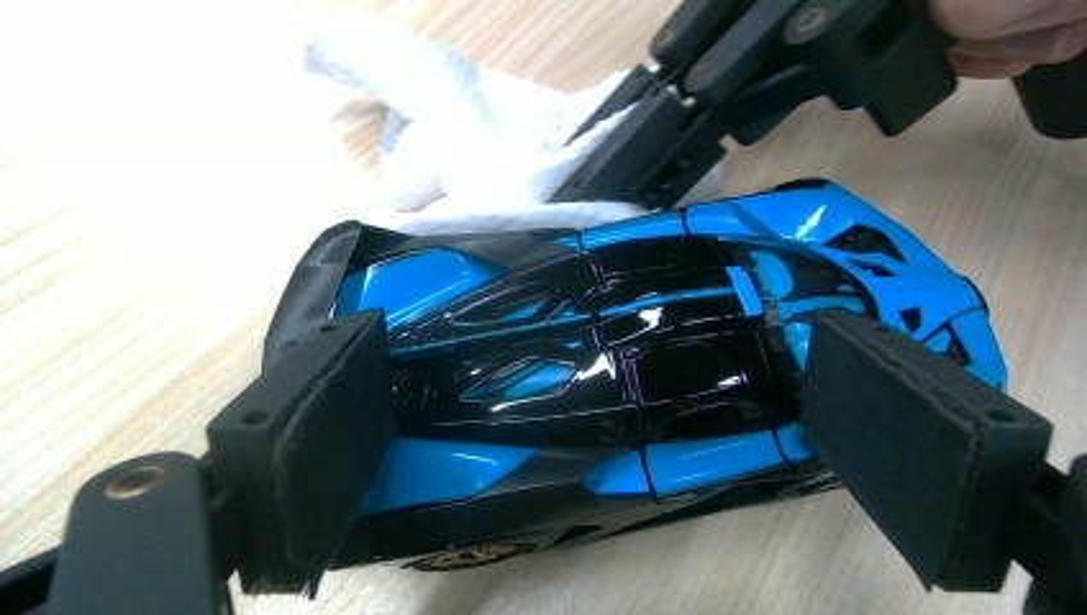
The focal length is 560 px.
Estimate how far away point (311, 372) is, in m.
0.07
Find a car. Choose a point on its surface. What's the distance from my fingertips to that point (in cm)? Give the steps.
Where the fingertips would meet: pixel (594, 339), depth ≈ 11.2 cm
Car: pixel (598, 347), depth ≈ 10.0 cm
Forward = object depth - fingertip depth = 10.0 - 11.2 = -1.2 cm
Right of the fingertips ≈ 0.0 cm
Down from the fingertips ≈ 0.1 cm
Distance = √(forward² + right² + down²) = √((-1.2)² + 0.0² + 0.1²) = 1.2 cm
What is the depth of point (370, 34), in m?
0.15
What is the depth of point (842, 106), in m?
0.10
